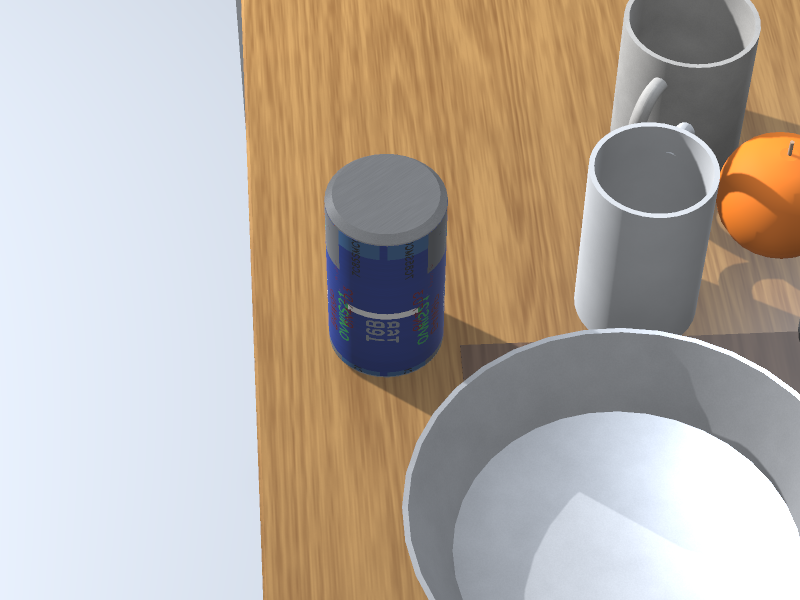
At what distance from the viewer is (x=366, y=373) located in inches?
45.31

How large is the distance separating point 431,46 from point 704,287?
26.0 cm

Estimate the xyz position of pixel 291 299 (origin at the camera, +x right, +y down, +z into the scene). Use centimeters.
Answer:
(-6.4, 0.0, 119.2)

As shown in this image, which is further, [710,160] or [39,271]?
[39,271]

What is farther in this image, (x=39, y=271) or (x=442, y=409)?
(x=39, y=271)

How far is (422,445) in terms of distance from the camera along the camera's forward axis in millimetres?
1070

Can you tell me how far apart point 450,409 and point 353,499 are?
2.90 inches

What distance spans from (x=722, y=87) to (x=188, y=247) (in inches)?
51.08

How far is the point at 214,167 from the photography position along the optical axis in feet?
8.190

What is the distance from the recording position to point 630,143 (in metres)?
1.133

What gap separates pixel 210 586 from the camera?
83.23 inches

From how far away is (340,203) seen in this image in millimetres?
1076

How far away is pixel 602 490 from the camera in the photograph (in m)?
1.101

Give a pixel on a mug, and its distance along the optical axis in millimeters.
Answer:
(683, 84), 1188 millimeters

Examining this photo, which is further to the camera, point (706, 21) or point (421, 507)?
point (706, 21)

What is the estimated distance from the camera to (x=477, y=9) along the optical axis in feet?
4.439

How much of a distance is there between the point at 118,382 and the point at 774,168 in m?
1.248

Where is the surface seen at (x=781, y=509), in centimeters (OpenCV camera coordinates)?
(20.6, 11.3, 109.3)
